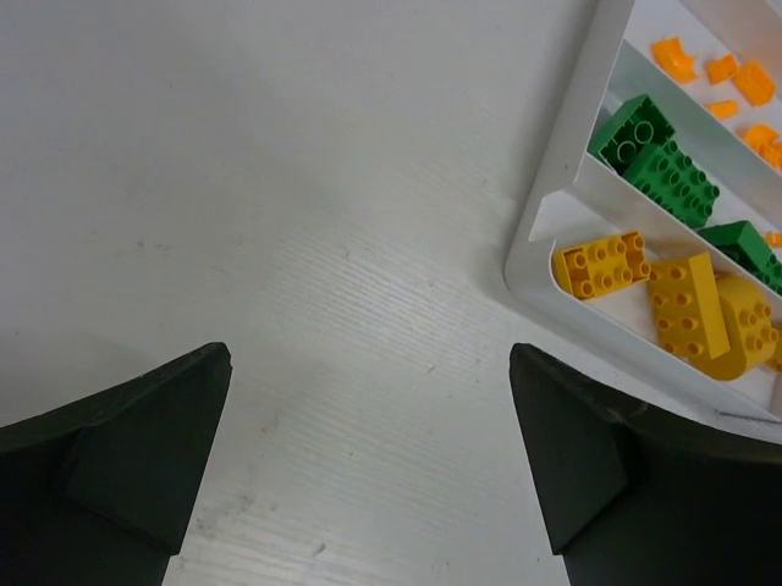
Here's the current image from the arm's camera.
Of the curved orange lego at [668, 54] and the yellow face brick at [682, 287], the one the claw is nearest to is the yellow face brick.
